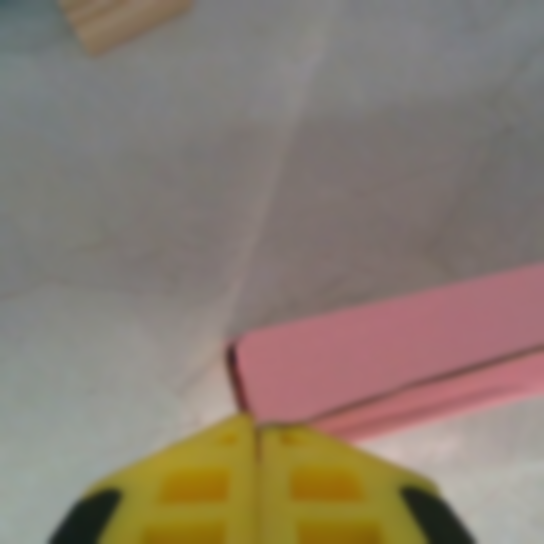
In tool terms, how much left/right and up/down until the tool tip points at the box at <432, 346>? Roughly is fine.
4 cm to the right, 2 cm up.
